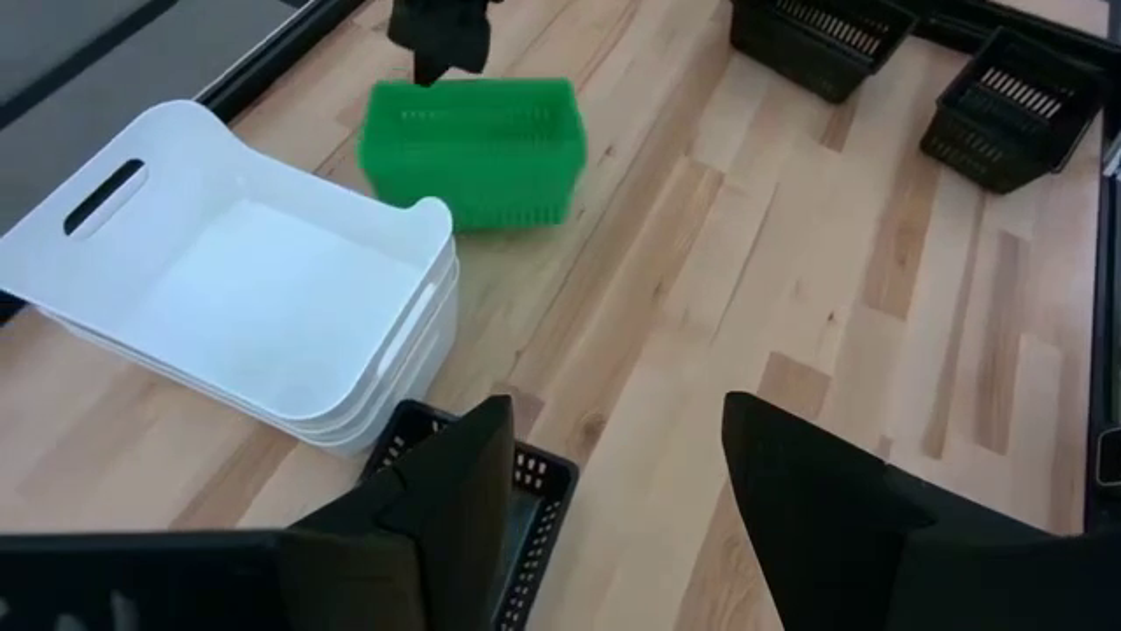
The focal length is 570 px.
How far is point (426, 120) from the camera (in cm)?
44.3
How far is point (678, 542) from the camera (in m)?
0.36
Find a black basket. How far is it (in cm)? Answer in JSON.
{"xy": [827, 41], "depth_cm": 51.9}
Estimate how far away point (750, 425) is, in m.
0.09
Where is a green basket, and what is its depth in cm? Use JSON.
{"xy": [484, 121], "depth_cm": 45.5}
